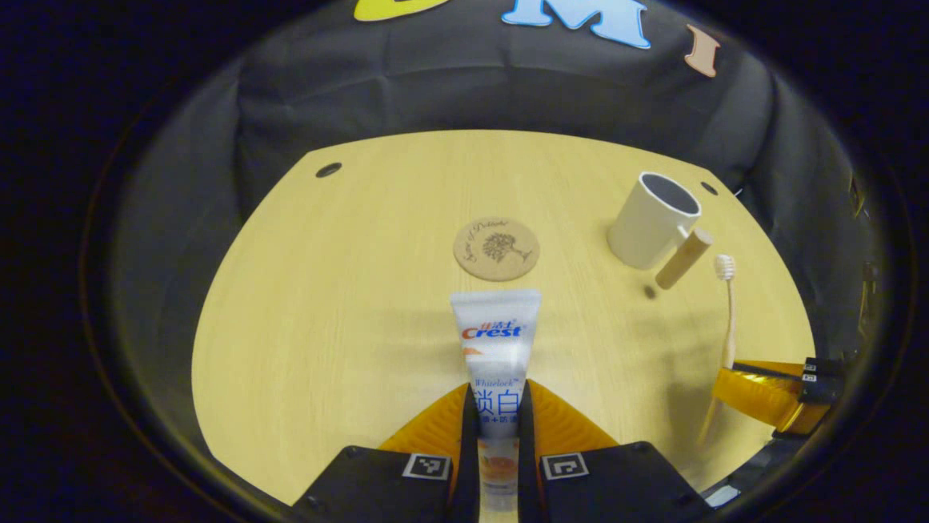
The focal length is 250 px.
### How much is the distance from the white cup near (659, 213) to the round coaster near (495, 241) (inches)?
The white cup near (659, 213) and the round coaster near (495, 241) sit about 7.3in from each other.

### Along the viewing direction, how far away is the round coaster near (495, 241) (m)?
The round coaster near (495, 241) lies at roughly 0.289m from the camera.

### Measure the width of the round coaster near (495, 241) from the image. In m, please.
The width of the round coaster near (495, 241) is 0.096m.

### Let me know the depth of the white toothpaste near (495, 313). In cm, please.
The white toothpaste near (495, 313) sits 11.3cm from the camera.

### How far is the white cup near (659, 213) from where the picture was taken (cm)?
The camera sees the white cup near (659, 213) at a depth of 20.7cm.

